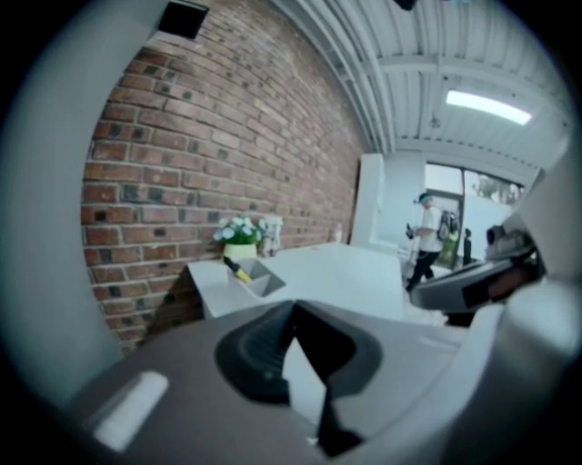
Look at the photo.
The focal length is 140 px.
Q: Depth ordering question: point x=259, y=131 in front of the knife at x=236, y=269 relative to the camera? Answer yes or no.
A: no
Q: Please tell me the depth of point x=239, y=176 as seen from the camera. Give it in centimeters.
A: ~50.0 cm
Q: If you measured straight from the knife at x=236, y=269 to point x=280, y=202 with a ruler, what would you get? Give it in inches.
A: ~20.9 in
